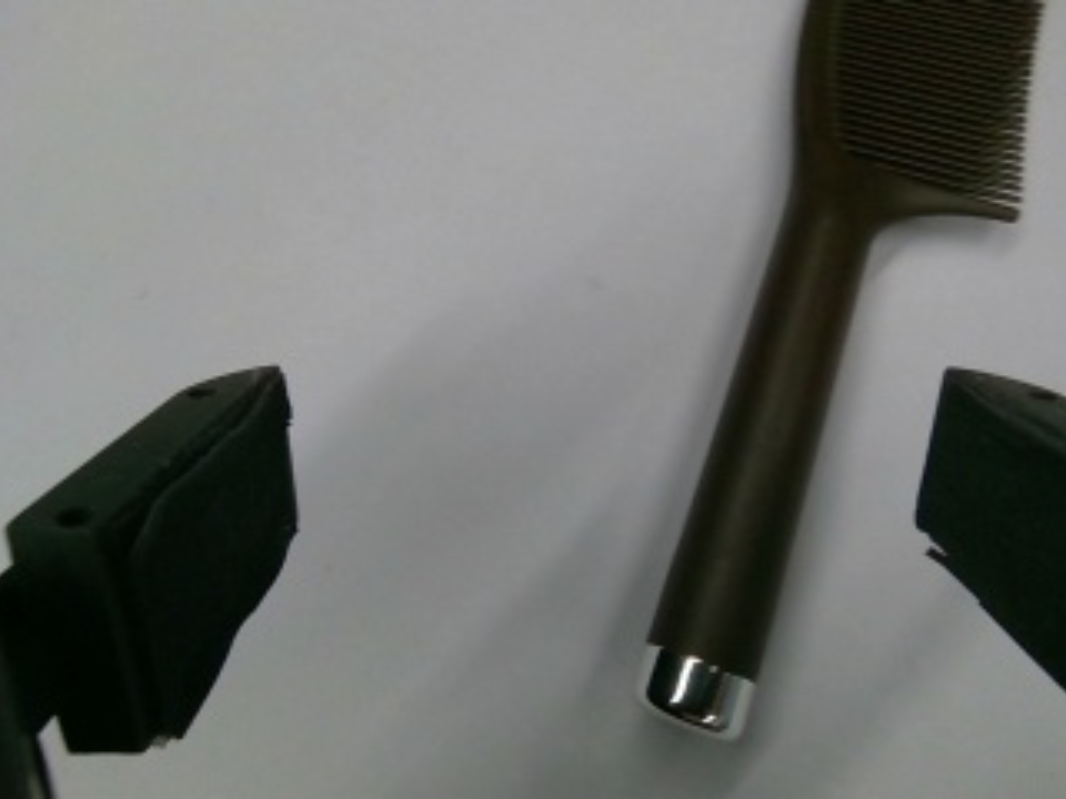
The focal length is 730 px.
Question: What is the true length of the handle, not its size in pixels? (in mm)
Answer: 99 millimetres.

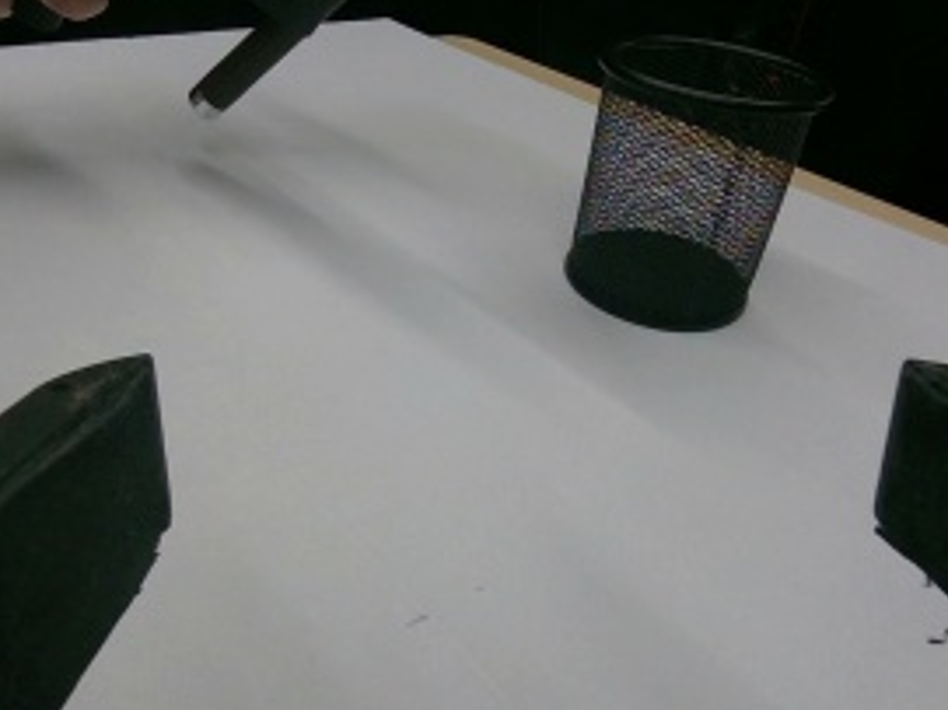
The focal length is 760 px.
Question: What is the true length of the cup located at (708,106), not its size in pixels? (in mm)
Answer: 120 millimetres.

